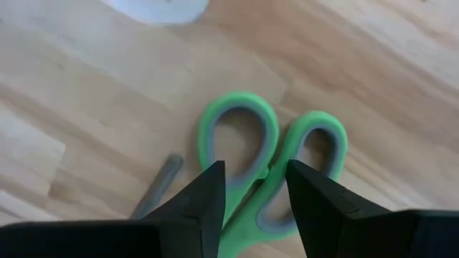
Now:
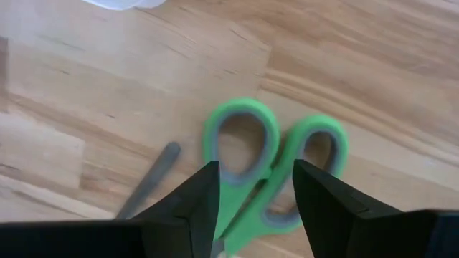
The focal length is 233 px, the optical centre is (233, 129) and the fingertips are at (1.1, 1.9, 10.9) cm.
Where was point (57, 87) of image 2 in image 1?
[46, 82]
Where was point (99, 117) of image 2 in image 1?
[88, 122]
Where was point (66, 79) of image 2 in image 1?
[59, 75]
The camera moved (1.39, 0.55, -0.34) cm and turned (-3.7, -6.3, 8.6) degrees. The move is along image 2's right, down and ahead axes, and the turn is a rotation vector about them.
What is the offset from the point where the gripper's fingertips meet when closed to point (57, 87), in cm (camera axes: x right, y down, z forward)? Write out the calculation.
Match in image 1: (46, 82)
Lens distortion: small
Without the rotation = (46, 82) rotated by (3.7, 6.3, -8.6) degrees = (78, 95)
Disparity in x = 78 − 57 = 21 px
Pixels from centre = 78 − 233 = -155 px
Depth = (focal length × move right − pixels from centre × move ahead) / disparity = (233 × 1.39 − (-155) × (-0.34)) / 21 = (323.87 − 52.7) / 21 = 271.17 / 21 = 12.9 cm
Right of the camera ≈ -9.9 cm
Down from the camera ≈ -2.4 cm
From the fingertips = (right, down, depth) − fingertips = (-9.9, -2.4, 12.9) − (1.1, 1.9, 10.9) = (-11.0, -4.3, 2.0) cm
Between the fingers? no
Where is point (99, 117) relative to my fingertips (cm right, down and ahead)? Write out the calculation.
Match in image 1: (88, 122)
Lens distortion: small
Without the rotation = (88, 122) rotated by (3.7, 6.3, -8.6) degrees = (121, 126)
Disparity in x = 121 − 99 = 22 px
Pixels from centre = 121 − 233 = -112 px
Depth = (focal length × move right − pixels from centre × move ahead) / disparity = (233 × 1.39 − (-112) × (-0.34)) / 22 = (323.87 − 38.08) / 22 = 285.79 / 22 = 13.0 cm
Right of the camera = (x − centre x) × depth / focal length = (99 − 233) × 13.0 / 233 = -7.5 cm
Down from the camera = (y − centre y) × depth / focal length = (117 − 129) × 13.0 / 233 = -0.7 cm
From the fingertips = (right, down, depth) − fingertips = (-7.5, -0.7, 13.0) − (1.1, 1.9, 10.9) = (-8.6, -2.6, 2.1) cm
Between the fingers? no
